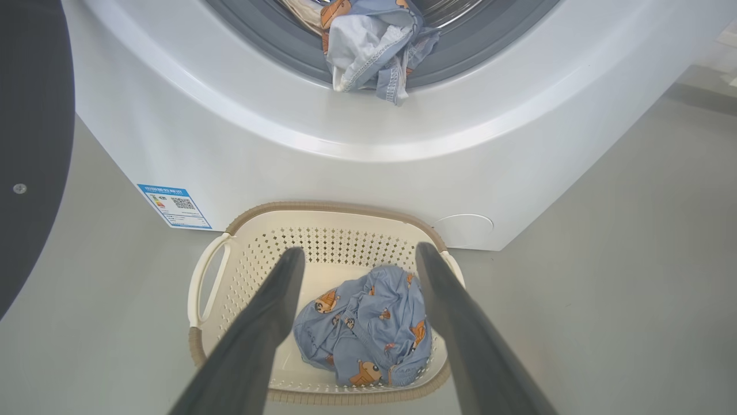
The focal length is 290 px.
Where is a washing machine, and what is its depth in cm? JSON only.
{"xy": [221, 121], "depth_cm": 29.0}
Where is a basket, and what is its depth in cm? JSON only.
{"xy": [354, 238], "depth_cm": 42.7}
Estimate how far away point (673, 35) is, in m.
0.205
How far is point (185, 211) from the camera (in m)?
0.424
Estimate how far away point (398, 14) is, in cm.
21.5
